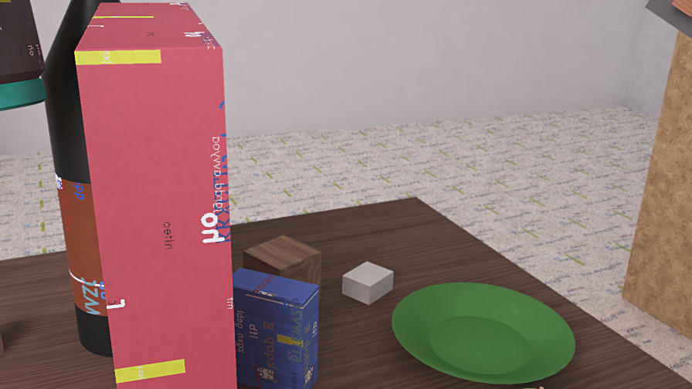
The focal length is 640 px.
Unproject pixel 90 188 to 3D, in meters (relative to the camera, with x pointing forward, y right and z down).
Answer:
(0.479, -0.191, -0.004)

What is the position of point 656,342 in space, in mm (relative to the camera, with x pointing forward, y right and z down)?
(1737, 844, 402)

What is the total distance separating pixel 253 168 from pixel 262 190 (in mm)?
282

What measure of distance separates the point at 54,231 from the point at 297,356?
81.11 inches

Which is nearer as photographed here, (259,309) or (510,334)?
(259,309)

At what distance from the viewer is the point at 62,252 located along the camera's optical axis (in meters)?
0.708

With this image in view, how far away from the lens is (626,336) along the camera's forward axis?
1761mm

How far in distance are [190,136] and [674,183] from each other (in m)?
1.745

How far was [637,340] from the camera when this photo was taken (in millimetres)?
1742

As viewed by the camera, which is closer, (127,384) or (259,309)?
(127,384)

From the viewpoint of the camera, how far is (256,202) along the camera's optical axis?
8.472ft

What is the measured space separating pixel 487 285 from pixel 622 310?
1455 millimetres

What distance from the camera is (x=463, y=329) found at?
582 mm

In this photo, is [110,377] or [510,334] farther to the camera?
[510,334]

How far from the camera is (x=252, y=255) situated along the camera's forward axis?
600 mm

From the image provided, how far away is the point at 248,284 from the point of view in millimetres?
480

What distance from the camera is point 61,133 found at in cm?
47.0

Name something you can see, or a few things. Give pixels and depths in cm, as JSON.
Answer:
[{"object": "plate", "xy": [483, 333], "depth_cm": 57.7}, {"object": "box", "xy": [160, 193], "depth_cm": 27.3}, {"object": "block", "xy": [368, 282], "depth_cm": 62.3}]
